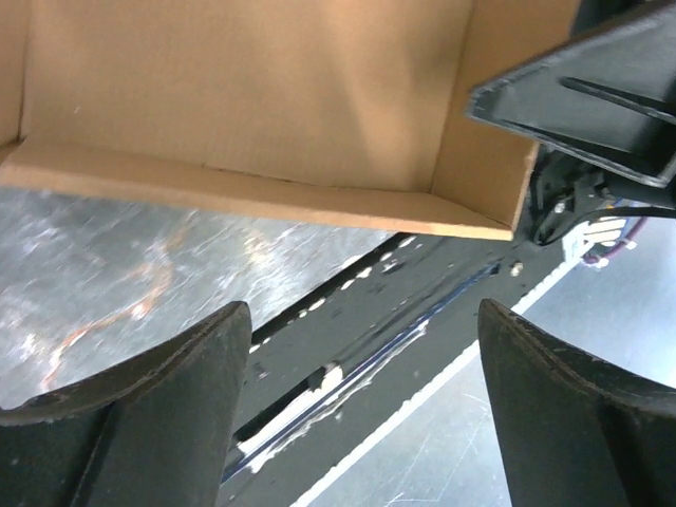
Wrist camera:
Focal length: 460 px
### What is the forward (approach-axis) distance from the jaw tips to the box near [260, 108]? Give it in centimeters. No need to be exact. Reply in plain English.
Close to 9 cm.

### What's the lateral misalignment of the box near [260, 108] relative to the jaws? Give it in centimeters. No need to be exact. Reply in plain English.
Best guess: 4 cm to the left.

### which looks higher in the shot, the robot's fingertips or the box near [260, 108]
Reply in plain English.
The box near [260, 108] is higher in the shot.

